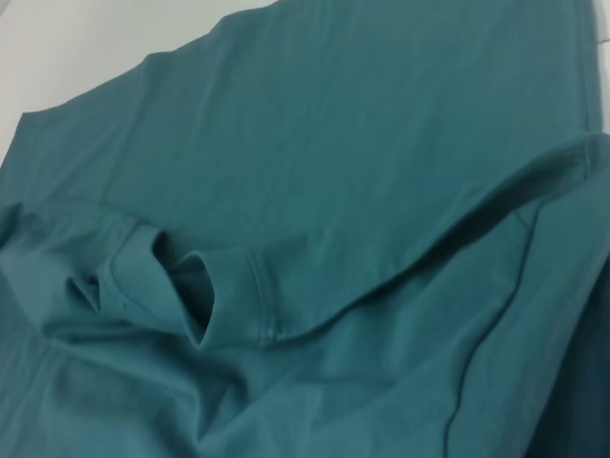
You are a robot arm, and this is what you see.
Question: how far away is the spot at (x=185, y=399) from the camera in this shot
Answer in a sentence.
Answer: The depth is 340 millimetres.

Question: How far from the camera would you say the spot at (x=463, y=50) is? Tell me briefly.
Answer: Depth: 382 millimetres.

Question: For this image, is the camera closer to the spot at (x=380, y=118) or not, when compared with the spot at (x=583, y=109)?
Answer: no

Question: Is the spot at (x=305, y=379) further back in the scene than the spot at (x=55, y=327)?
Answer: no

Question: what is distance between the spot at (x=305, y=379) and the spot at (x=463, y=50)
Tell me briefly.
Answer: Somewhere around 206 millimetres.

